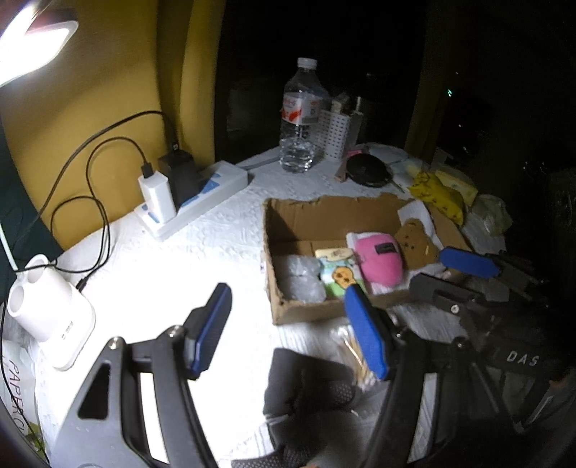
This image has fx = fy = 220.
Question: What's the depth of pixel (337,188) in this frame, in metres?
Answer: 0.400 m.

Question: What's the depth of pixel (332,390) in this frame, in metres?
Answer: 0.148 m.

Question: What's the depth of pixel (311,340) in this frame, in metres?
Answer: 0.200 m.

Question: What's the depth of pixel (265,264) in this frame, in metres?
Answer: 0.214 m.

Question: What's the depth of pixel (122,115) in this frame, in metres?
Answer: 0.175 m.

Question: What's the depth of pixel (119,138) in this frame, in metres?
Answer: 0.180 m.

